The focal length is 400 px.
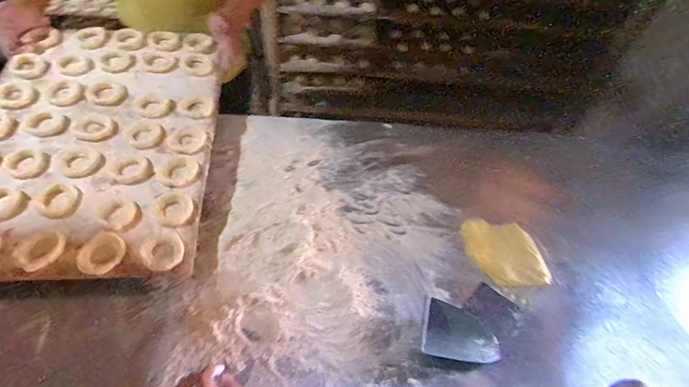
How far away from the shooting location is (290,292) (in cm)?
62.9

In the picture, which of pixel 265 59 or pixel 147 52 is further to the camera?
pixel 265 59

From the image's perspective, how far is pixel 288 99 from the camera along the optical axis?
6.114ft

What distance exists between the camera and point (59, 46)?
0.870 m

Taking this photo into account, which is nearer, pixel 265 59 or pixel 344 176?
pixel 344 176

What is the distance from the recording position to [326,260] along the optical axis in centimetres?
66.2

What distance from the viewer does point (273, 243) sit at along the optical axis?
26.54 inches

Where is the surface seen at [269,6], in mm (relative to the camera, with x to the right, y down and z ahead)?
(-297, -743, 1599)

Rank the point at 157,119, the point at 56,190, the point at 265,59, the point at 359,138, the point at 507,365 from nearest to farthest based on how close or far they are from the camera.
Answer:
the point at 507,365, the point at 56,190, the point at 157,119, the point at 359,138, the point at 265,59

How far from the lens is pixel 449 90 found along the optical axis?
67.60 inches

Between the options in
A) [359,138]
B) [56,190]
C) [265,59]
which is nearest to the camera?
[56,190]

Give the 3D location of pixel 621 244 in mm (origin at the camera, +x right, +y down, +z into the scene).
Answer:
(525, 96, 761)

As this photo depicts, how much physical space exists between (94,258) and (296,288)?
0.304 metres

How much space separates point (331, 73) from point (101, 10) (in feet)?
3.020

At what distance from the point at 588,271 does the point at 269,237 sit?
554mm

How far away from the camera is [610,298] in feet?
2.223

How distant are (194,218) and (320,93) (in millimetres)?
1353

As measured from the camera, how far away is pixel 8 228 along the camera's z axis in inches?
23.68

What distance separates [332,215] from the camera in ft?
2.380

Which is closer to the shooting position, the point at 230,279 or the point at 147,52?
the point at 230,279

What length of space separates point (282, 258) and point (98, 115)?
0.449 metres

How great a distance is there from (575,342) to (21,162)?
94.4cm

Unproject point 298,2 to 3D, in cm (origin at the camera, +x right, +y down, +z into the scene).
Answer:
(-18.9, -78.1, 164.2)
